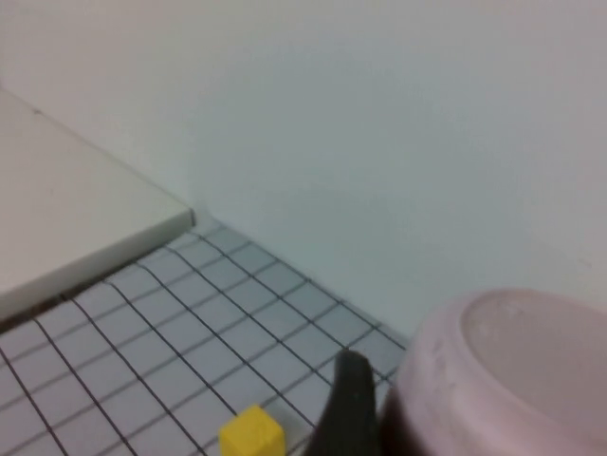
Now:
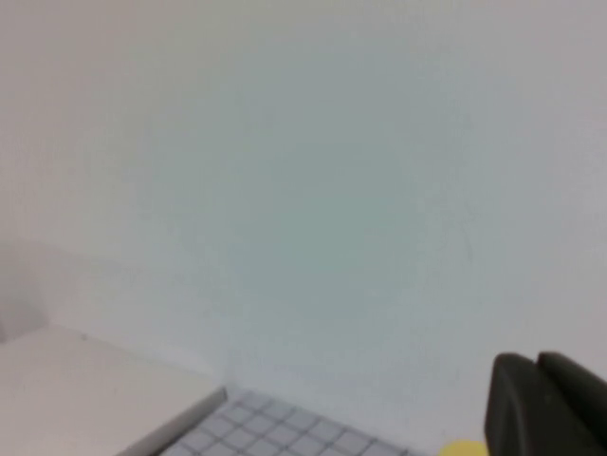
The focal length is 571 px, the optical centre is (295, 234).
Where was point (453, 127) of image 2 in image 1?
out of view
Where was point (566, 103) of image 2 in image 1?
out of view
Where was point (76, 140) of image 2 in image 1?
out of view
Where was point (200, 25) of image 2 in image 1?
out of view
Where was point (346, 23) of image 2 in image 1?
out of view
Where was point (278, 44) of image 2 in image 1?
out of view
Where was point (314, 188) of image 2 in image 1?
out of view
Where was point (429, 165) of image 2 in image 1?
out of view
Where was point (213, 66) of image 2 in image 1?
out of view
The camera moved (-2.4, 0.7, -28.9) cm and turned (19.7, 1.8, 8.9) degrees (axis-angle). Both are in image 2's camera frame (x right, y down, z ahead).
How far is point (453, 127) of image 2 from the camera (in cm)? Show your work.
Same point in image 1: out of view, so can't triangulate
Depth by eye ≈ 50.8 cm
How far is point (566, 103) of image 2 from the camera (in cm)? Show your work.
Same point in image 1: out of view, so can't triangulate
Depth by eye ≈ 44.8 cm
